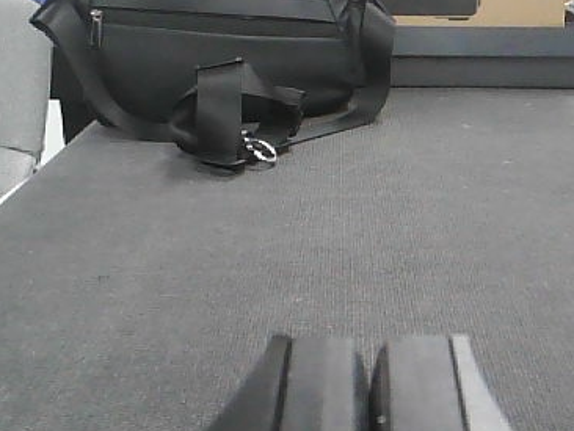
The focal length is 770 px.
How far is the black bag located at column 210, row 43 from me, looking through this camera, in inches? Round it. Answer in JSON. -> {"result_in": 31}
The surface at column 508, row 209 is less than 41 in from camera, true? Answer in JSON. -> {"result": true}
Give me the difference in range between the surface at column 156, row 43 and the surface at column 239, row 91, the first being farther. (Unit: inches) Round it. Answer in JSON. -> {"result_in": 4}
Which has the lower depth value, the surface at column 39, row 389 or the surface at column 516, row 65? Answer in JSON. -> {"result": "surface at column 39, row 389"}
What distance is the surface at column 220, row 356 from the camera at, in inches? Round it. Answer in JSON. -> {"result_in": 16}
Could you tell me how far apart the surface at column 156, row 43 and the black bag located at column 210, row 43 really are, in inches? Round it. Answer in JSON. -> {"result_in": 2}
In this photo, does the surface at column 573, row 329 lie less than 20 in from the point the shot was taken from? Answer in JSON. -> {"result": true}
